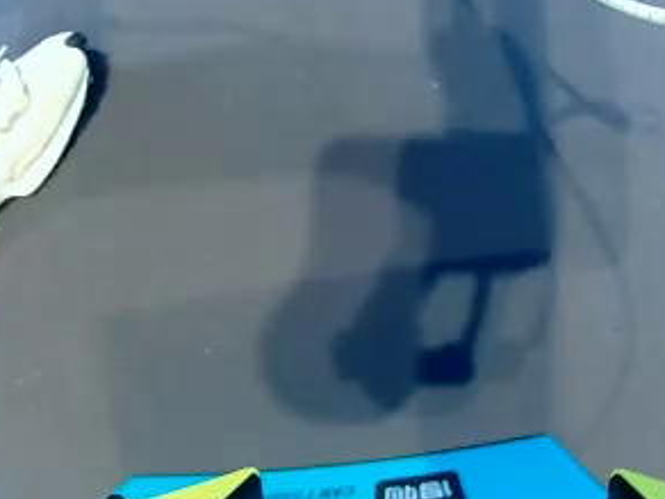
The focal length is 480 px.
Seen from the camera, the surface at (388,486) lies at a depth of 293 millimeters.
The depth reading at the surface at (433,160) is 357 millimeters.
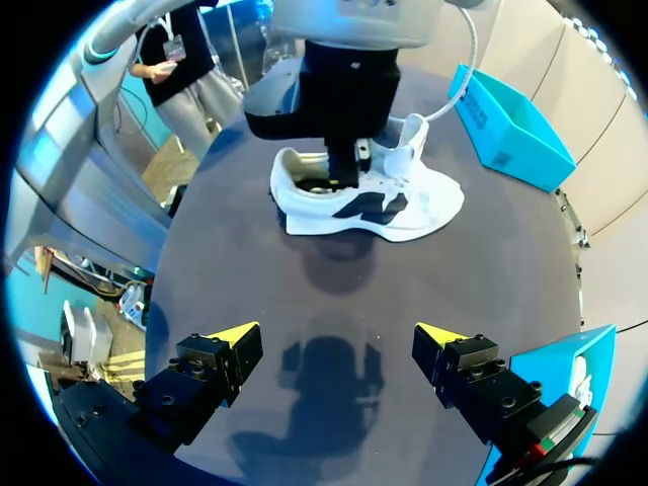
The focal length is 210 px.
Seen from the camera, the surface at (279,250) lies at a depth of 308 millimeters.
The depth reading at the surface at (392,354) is 255 millimeters.
